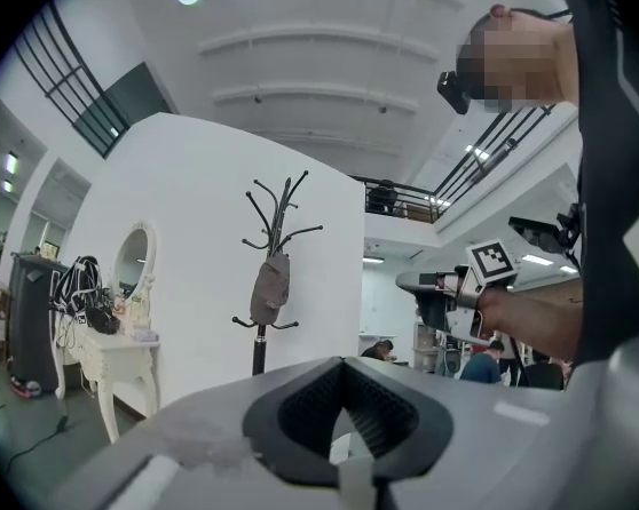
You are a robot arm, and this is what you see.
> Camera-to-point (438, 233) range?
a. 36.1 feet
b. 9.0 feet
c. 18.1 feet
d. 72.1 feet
b.
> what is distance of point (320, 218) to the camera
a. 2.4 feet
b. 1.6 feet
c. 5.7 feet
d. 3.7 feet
d.
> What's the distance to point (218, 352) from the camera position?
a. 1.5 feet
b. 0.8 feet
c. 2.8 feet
c.
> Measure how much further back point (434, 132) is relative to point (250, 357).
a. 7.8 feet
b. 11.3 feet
a.
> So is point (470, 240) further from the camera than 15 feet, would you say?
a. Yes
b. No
b.
